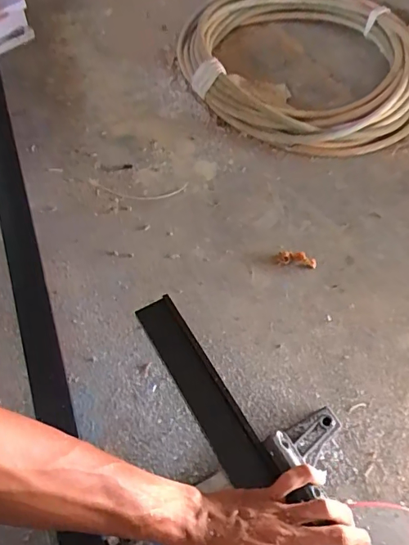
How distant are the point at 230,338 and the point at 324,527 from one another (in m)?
0.29

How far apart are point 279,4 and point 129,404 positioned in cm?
82.6

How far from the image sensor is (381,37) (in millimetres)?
915

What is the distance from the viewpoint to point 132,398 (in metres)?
0.58

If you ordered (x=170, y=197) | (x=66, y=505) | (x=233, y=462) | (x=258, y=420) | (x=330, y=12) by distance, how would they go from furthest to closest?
(x=330, y=12), (x=170, y=197), (x=258, y=420), (x=233, y=462), (x=66, y=505)

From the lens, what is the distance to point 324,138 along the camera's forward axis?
0.79m

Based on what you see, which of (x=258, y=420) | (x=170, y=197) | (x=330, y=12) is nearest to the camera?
(x=258, y=420)

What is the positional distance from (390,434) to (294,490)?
214mm

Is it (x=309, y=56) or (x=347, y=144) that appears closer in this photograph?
(x=347, y=144)

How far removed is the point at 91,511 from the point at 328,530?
0.20 meters

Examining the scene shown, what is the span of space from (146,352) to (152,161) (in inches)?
13.54

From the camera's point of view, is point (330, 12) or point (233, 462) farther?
point (330, 12)

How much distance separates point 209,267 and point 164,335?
19.0 centimetres

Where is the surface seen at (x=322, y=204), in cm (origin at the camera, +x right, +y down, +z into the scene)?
(18.5, -10.5, 75.5)

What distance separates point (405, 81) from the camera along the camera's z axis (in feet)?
2.70

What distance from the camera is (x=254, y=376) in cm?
60.5

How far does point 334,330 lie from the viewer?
0.65m

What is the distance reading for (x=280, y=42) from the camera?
98.2 centimetres

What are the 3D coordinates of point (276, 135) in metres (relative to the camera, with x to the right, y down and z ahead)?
(0.118, -0.228, 0.802)

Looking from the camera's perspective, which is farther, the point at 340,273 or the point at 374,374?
the point at 340,273

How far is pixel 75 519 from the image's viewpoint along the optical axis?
0.34 metres

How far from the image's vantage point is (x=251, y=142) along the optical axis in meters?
0.81

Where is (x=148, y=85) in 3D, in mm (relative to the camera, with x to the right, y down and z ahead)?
(-102, -333, 848)
